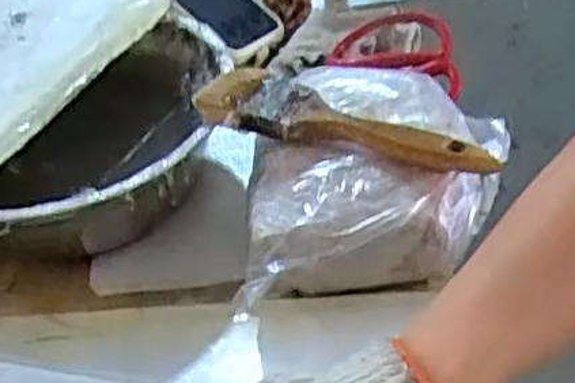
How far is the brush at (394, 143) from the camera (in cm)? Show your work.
Edge pixels: (201, 88), (502, 165)
True size across the view ≈ 18.1 cm
Size in pixels = sqrt((502 - 201)^2 + (165 - 88)^2) = 311 px
Focal length ≈ 800 px
Distance from the camera = focal length * true size / size in pixels = 800 * 18.1 / 311 = 46.6 cm
